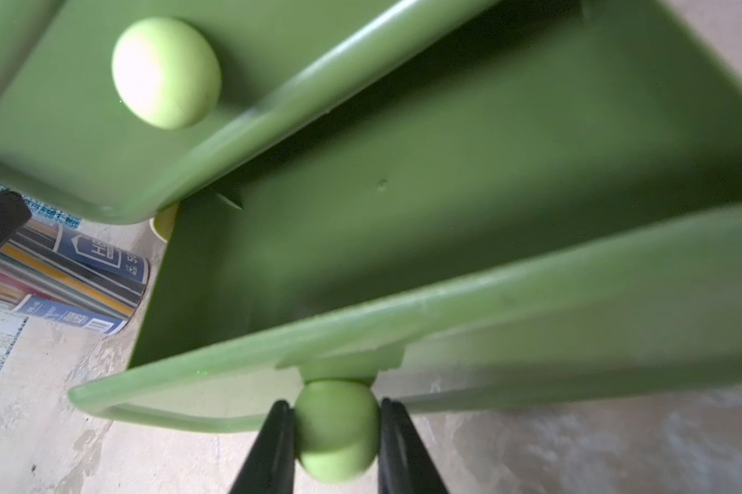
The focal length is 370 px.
width of the small green drawer knob at (166, 68) in scene	2.4 centimeters.
the small green drawer knob at (166, 68) depth value	8.3 centimeters.
